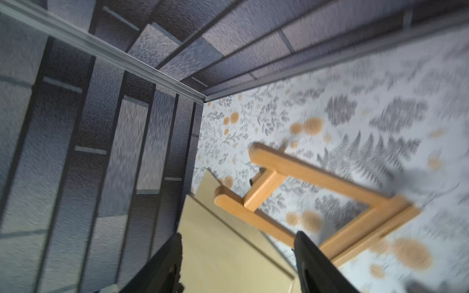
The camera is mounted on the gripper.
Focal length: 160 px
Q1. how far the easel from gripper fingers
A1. 25.7 centimeters

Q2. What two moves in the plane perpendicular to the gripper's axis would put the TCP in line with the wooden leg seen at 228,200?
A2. Left: 1.1 centimeters / down: 4.9 centimeters

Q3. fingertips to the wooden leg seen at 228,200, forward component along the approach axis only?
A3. 8.3 centimeters

